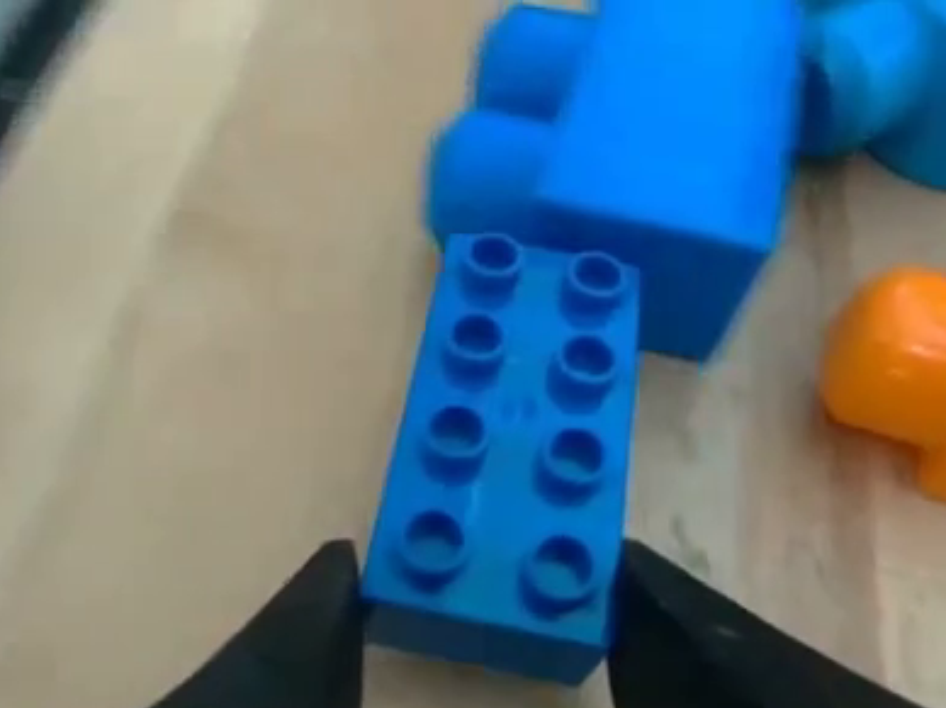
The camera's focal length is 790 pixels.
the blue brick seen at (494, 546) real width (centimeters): 3.1
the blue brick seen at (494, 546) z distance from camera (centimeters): 10.0
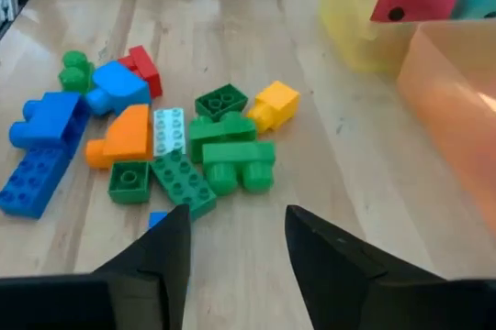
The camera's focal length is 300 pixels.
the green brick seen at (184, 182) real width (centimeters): 3.2
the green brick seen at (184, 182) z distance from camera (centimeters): 25.4
